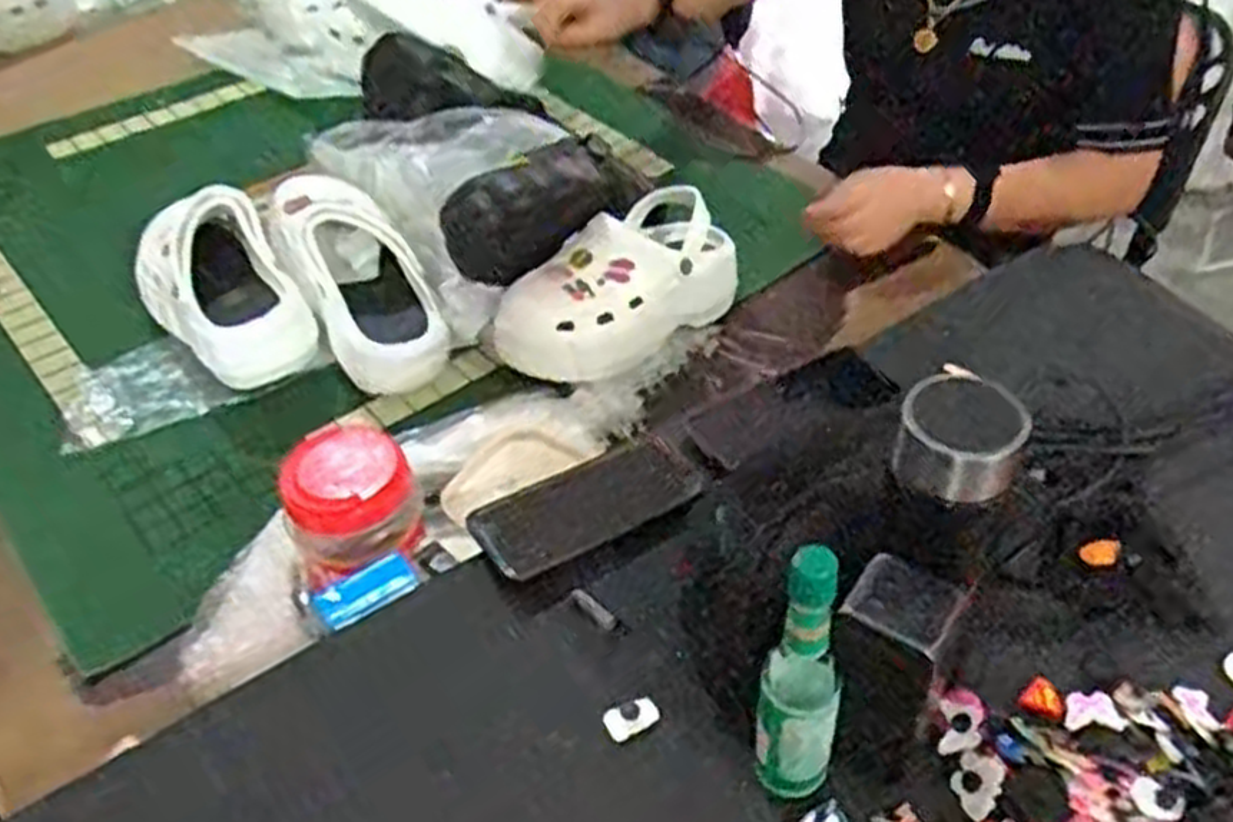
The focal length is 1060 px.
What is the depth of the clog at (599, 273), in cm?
100.4
